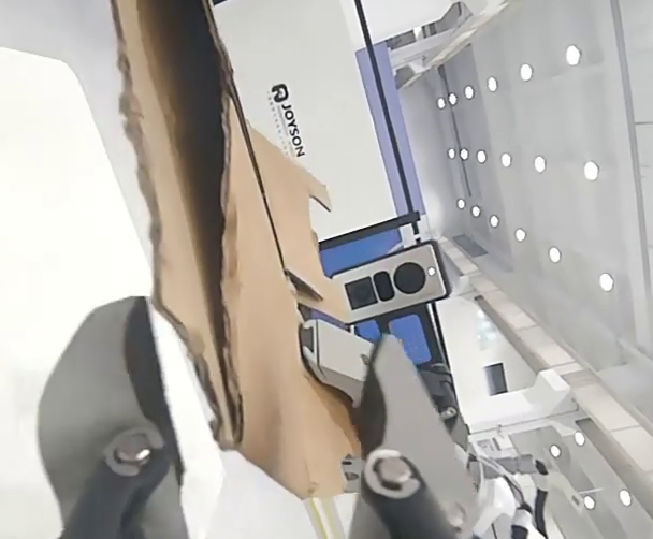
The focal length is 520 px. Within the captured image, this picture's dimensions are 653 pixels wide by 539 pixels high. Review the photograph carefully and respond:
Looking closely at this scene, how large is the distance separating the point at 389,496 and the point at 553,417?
21.999 feet

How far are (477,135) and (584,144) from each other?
180.1 cm

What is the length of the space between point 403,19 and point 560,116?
2302 mm

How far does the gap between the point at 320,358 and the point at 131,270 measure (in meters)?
0.504

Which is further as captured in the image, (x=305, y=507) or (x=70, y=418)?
(x=305, y=507)

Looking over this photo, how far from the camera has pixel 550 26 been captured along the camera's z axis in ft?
20.993

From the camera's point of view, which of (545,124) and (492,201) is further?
(492,201)

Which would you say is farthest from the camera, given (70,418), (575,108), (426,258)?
(575,108)

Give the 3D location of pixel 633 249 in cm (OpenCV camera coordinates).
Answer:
(322.4, -19.7, 576.3)

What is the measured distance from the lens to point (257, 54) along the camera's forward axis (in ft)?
9.862

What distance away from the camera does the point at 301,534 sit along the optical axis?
3074 mm

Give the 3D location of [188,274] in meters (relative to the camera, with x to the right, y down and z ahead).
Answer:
(-0.031, 0.001, 0.113)

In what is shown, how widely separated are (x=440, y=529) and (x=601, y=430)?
6503mm

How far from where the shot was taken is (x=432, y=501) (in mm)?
80

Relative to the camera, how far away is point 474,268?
7.832 metres

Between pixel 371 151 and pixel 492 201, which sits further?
pixel 492 201

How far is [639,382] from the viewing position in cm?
572.6

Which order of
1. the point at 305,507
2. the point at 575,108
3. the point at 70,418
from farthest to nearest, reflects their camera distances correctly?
the point at 575,108 → the point at 305,507 → the point at 70,418

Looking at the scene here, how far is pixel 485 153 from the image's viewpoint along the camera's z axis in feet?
25.605

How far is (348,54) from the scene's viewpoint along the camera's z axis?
117.40 inches

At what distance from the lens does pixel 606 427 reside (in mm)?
5592

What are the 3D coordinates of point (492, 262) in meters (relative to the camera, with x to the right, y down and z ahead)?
(2.414, -0.083, 7.876)

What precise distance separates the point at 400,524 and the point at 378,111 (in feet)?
10.256
